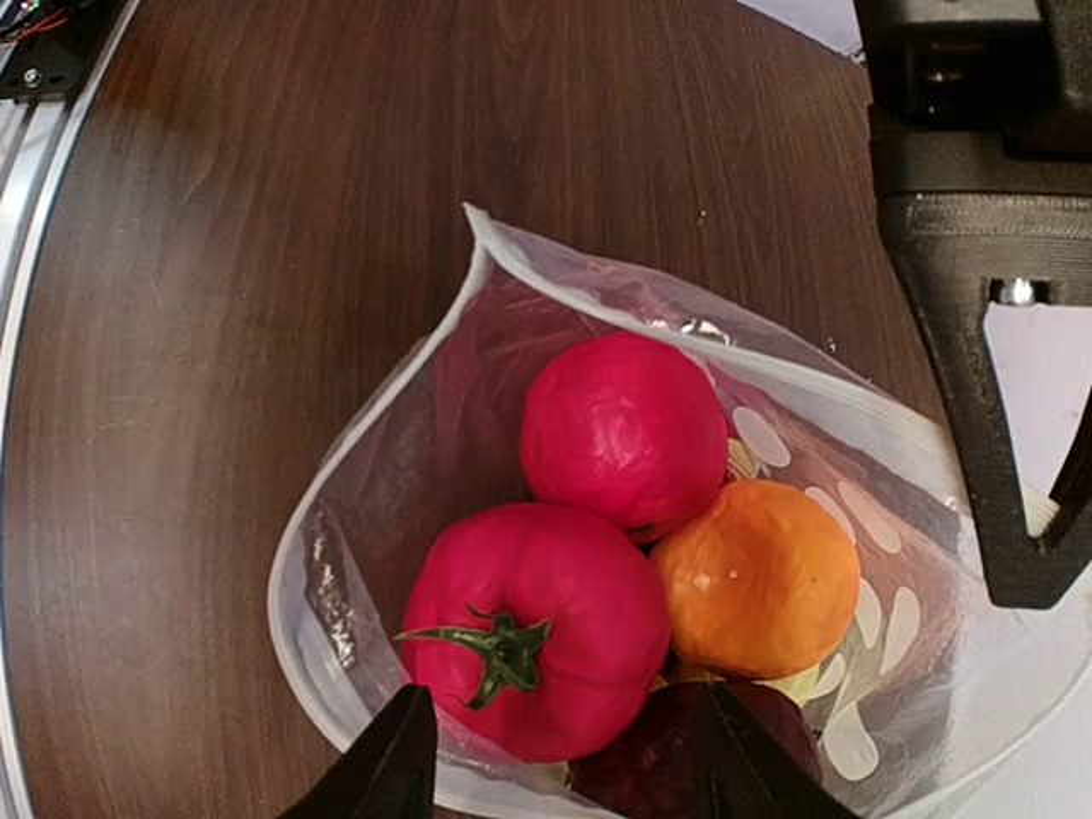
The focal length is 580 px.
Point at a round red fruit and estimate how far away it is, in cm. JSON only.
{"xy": [623, 427], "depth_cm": 17.9}
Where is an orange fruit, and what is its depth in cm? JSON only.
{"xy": [758, 579], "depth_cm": 18.0}
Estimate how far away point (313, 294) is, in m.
0.277
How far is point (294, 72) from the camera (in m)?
0.290
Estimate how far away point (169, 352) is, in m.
0.245
